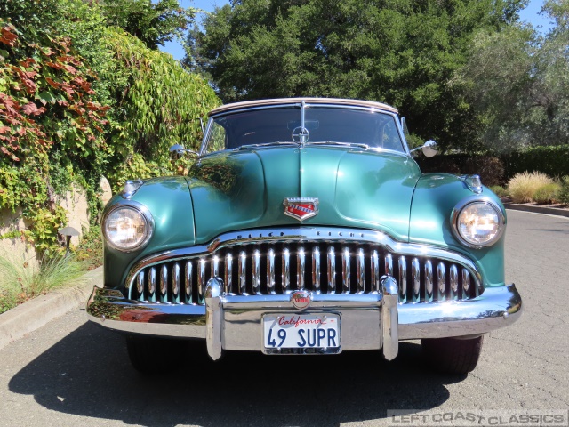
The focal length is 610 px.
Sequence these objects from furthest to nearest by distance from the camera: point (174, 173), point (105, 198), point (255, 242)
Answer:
point (174, 173), point (105, 198), point (255, 242)

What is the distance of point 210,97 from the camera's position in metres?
10.3

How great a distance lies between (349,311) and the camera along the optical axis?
277cm

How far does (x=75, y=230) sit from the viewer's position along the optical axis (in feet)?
19.6

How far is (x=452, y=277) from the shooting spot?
2967mm

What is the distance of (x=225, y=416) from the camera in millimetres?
3018

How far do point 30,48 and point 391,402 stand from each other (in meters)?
4.61

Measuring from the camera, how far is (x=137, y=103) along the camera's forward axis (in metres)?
7.89

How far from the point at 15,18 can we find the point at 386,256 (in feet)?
14.5

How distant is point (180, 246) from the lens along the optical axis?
3025mm

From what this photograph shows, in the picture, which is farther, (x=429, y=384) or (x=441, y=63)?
(x=441, y=63)

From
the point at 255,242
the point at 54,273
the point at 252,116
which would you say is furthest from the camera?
the point at 54,273

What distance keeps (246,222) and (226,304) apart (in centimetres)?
44

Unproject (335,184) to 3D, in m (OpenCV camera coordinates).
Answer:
(0.26, -0.15, 3.12)

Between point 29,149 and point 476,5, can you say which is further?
point 476,5

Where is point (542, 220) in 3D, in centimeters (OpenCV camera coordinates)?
(580, 15, 1379)

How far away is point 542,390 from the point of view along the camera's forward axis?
325cm

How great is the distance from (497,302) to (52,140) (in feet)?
15.8

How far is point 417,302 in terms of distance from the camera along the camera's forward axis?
2.89 m

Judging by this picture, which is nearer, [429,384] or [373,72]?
[429,384]

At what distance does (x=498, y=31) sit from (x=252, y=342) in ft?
99.7

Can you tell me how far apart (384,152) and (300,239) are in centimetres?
157

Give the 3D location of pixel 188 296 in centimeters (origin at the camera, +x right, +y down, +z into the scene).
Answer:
(-46, 40, 295)
